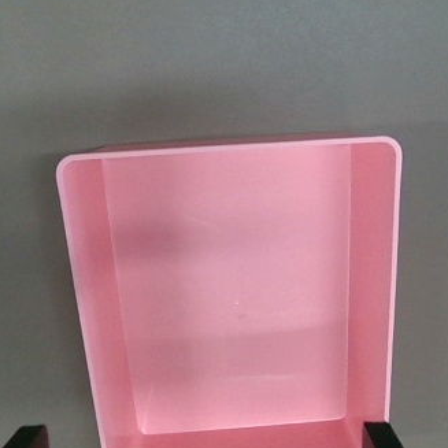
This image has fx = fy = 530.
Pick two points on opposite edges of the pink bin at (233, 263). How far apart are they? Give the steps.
True size ≈ 24.2 cm
Edge pixels: (83, 336), (392, 310)
Size in pixels = √((392 - 83)² + (336 - 310)²) = 310 px
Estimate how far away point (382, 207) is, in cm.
40.8
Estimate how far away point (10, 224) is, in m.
0.47
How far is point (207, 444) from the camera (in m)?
0.54
